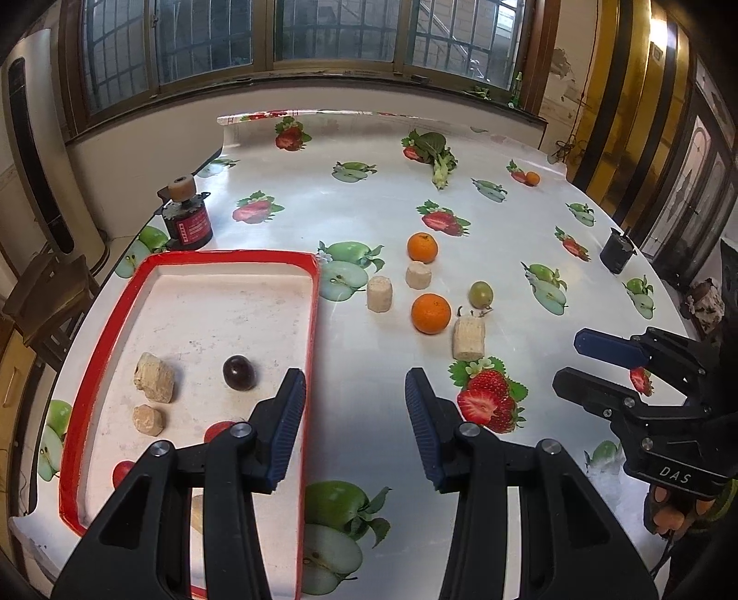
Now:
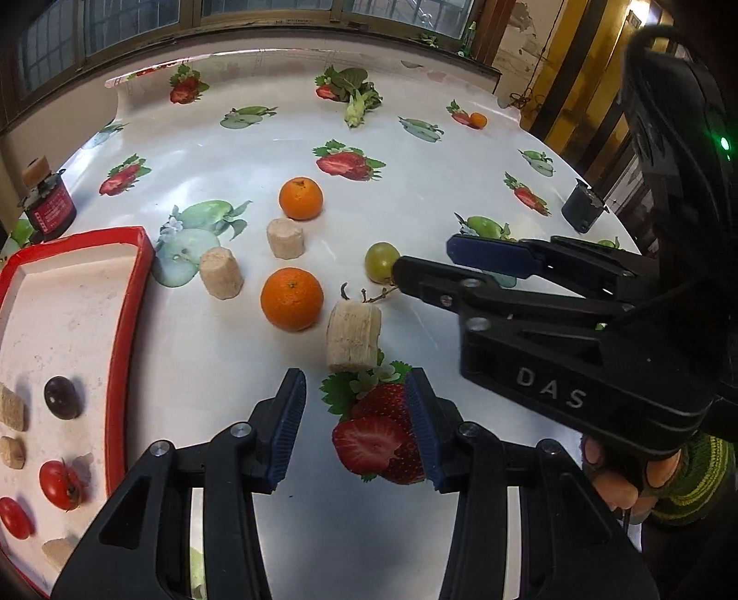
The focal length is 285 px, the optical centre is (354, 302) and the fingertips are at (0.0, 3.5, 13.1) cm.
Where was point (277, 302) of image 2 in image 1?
[427, 314]
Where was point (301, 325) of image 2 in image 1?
[437, 330]
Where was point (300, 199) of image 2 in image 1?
[426, 248]
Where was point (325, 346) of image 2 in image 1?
[451, 345]
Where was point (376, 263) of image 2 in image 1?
[478, 294]
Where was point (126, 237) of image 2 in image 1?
[295, 260]
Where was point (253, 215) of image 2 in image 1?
[387, 256]
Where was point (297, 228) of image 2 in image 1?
[427, 268]
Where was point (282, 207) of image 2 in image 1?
[408, 253]
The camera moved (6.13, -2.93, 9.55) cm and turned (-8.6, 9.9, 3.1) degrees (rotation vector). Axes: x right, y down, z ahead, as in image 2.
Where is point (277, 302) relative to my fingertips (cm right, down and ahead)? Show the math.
In image 1: (427, 314)
Lens distortion: small
Corrected for the turn = (427, 314) rotated by (8.6, -9.9, -3.1) degrees = (376, 269)
Disparity in x = 376 - 277 = 99 px
Pixels from centre = 376 - 354 = 22 px
Depth = (focal length × move right - pixels from centre × move ahead) / disparity = (285 × 6.13 - 22 × 9.55) / 99 = (1747.05 - 210.1) / 99 = 1536.95 / 99 = 15.5 cm
Right of the camera = (x - centre x) × depth / focal length = (277 - 354) × 15.5 / 285 = -4.2 cm
Down from the camera = (y - centre y) × depth / focal length = (302 - 302) × 15.5 / 285 = 0.0 cm
From the fingertips = (right, down, depth) - fingertips = (-4.2, 0.0, 15.5) - (0.0, 3.5, 13.1) = (-4.2, -3.5, 2.4) cm
Between the fingers? no
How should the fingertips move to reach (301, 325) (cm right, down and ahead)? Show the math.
In image 1: (437, 330)
Lens distortion: small
Corrected for the turn = (437, 330) rotated by (8.6, -9.9, -3.1) degrees = (386, 284)
Disparity in x = 386 - 301 = 85 px
Pixels from centre = 386 - 354 = 32 px
Depth = (focal length × move right - pixels from centre × move ahead) / disparity = (285 × 6.13 - 32 × 9.55) / 85 = (1747.05 - 305.6) / 85 = 1441.45 / 85 = 17.0 cm
Right of the camera = (x - centre x) × depth / focal length = (301 - 354) × 17.0 / 285 = -3.2 cm
Down from the camera = (y - centre y) × depth / focal length = (325 - 302) × 17.0 / 285 = 1.4 cm
From the fingertips = (right, down, depth) - fingertips = (-3.2, 1.4, 17.0) - (0.0, 3.5, 13.1) = (-3.2, -2.1, 3.9) cm
Between the fingers? no
